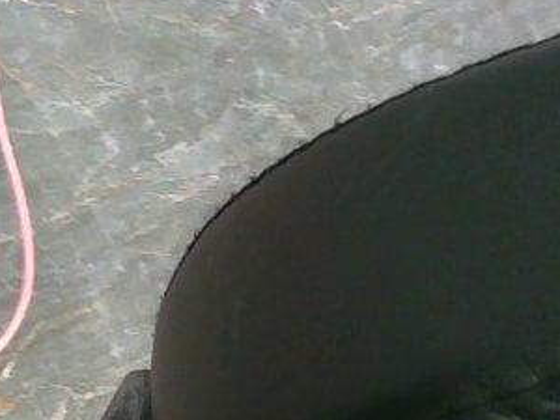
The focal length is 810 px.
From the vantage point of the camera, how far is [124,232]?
1.333 feet

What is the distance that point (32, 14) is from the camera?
39.6cm

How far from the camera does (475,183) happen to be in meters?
0.072

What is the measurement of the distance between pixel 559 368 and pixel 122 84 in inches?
14.89

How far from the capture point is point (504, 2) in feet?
2.013

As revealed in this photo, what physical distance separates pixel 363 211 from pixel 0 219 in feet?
1.062

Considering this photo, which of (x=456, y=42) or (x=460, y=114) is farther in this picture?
(x=456, y=42)

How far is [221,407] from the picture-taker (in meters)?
0.079

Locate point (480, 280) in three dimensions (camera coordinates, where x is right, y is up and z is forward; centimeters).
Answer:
(1.6, -0.6, 6.8)

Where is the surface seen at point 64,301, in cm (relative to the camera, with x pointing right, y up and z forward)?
(-10.5, -4.4, 38.1)

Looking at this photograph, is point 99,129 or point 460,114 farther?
point 99,129

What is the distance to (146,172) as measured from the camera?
1.373ft

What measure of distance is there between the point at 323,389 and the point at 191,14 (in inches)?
15.84

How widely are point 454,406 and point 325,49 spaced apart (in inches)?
17.85

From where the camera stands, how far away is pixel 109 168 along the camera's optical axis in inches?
16.00

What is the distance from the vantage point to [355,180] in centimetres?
7.9

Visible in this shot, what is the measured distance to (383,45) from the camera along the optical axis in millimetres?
534

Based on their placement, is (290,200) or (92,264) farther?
(92,264)

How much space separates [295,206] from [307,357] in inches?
0.64

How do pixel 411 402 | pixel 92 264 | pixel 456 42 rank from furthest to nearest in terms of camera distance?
pixel 456 42 > pixel 92 264 > pixel 411 402

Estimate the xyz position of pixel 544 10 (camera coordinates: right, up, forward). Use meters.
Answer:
(0.194, 0.146, 0.639)

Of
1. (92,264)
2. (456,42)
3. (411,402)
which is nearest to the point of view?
(411,402)

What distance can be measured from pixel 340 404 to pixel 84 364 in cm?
33.3
